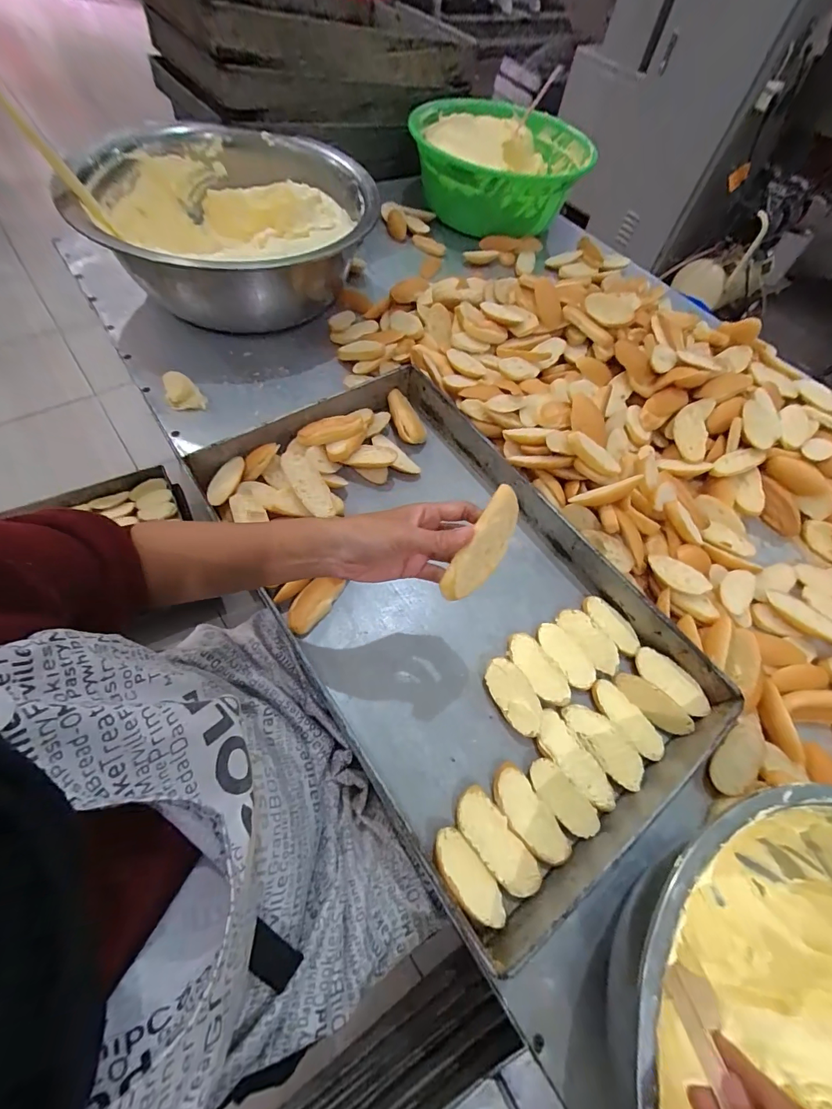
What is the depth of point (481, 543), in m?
0.345
